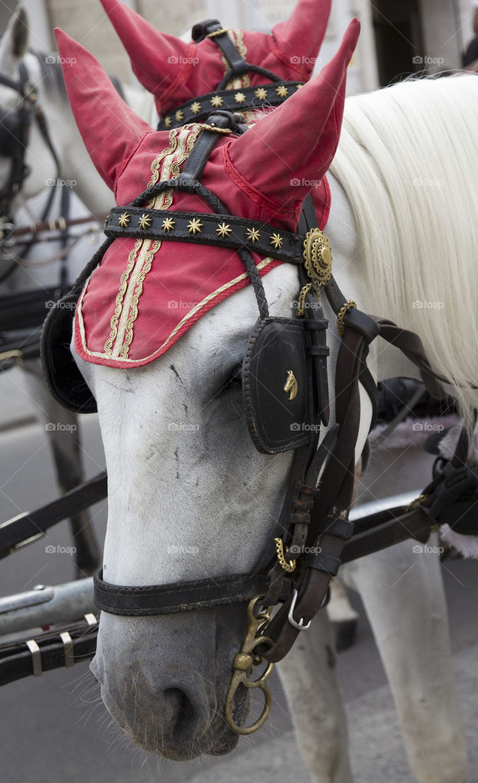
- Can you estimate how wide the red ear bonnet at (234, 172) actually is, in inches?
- I'd put it at 11 in.
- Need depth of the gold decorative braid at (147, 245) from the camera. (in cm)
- 103 cm.
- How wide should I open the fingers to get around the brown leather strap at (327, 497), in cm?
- I'd put it at 3 cm.
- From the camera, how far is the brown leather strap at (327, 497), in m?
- 1.08 m or so.
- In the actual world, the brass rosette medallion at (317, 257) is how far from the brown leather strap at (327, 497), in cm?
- Straight line: 22 cm.
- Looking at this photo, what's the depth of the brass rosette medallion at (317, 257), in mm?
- That's 1053 mm.
